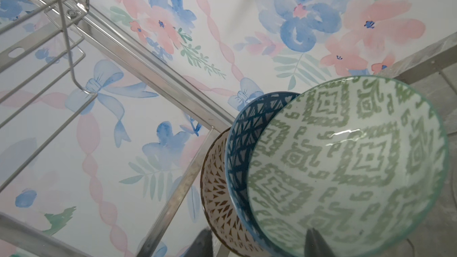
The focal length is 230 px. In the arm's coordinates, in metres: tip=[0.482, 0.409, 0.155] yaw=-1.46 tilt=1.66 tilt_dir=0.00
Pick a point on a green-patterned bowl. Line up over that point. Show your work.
Green-patterned bowl: at (335, 155)
Where the gripper would land: below the picture
Offset right in the picture ≈ 0.036 m
Offset up in the picture ≈ 0.070 m
Picture right, in the arm's axes = (cos(yaw), sin(yaw)) = (cos(-1.46), sin(-1.46)) = (0.111, -0.994)
Picture up, in the arm's axes = (-sin(yaw), cos(yaw)) = (0.994, 0.111)
Move = offset right · picture right + offset up · picture up = 0.036 · (0.111, -0.994) + 0.070 · (0.994, 0.111) = (0.074, -0.028) m
New position = tip + move = (0.482, 0.409) + (0.074, -0.028) = (0.556, 0.381) m
Length of the move = √(0.074² + (-0.028)²) = 0.079 m
Lined up already (within 0.02 m)? 0.079 ≥ 0.02, so no
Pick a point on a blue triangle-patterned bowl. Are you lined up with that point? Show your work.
Blue triangle-patterned bowl: at (254, 117)
Where the gripper would land: below the picture
Offset right in the picture ≈ 0.012 m
Offset up in the picture ≈ 0.098 m
Picture right, in the arm's axes = (cos(yaw), sin(yaw)) = (cos(-1.46), sin(-1.46)) = (0.111, -0.994)
Picture up, in the arm's axes = (-sin(yaw), cos(yaw)) = (0.994, 0.111)
Move = offset right · picture right + offset up · picture up = 0.012 · (0.111, -0.994) + 0.098 · (0.994, 0.111) = (0.099, -0.001) m
New position = tip + move = (0.482, 0.409) + (0.099, -0.001) = (0.581, 0.408) m
Length of the move = √(0.099² + (-0.001)²) = 0.099 m
Lined up (within 0.02 m)? 0.099 ≥ 0.02, so no
